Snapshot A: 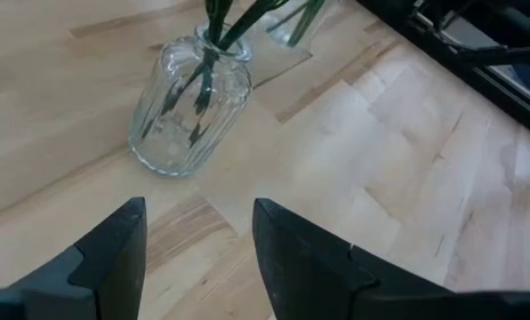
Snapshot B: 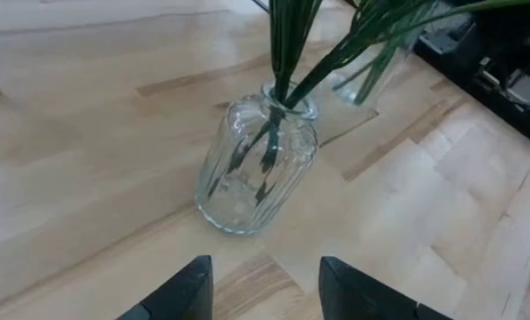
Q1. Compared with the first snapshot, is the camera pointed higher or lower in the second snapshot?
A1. Higher

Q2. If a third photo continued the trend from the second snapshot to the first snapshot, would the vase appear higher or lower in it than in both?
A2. Higher

